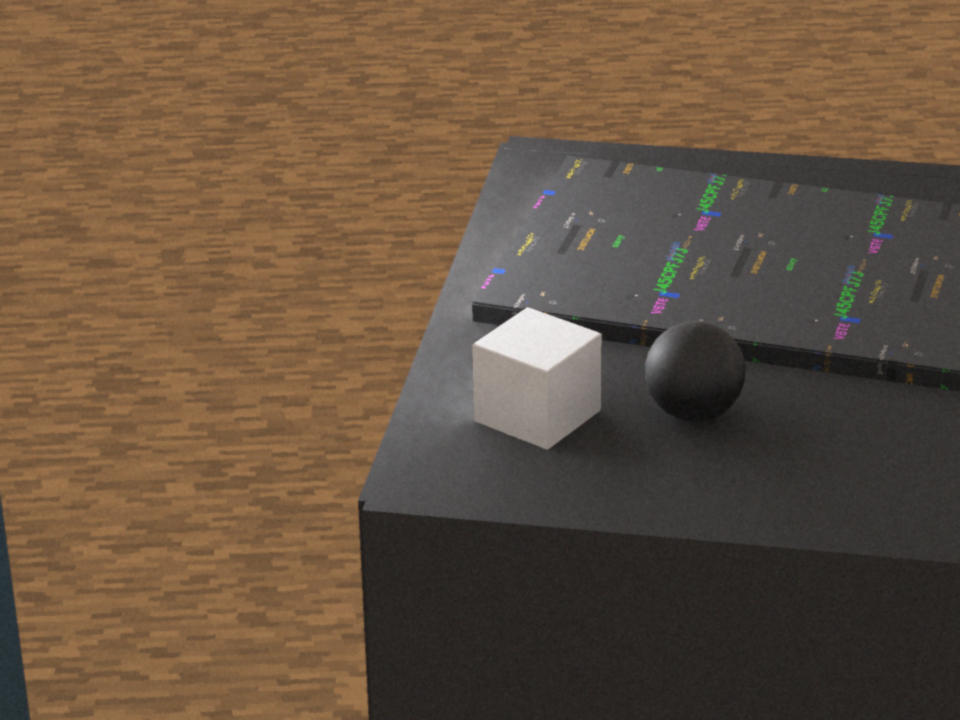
Answer this for the image: point (823, 207) closer to the camera than the ball seen at (695, 371)? (yes/no)

no

Find the real distance, not the image one, between the ball seen at (695, 371) and the cube seen at (537, 377).

67 millimetres

What's the camera's distance to the cube seen at (537, 377)?

1087 millimetres

How far off is point (738, 542) from whoever took this picture?

1040 millimetres

Which one is less deep in the scene, point (701, 139) or point (479, 631)?

point (479, 631)

How far is point (738, 542) from point (479, 631)?

120 millimetres

Depth to point (478, 571), please.

1070 millimetres

Of point (99, 648) and point (745, 61), which sits deeper in the scene?

point (745, 61)

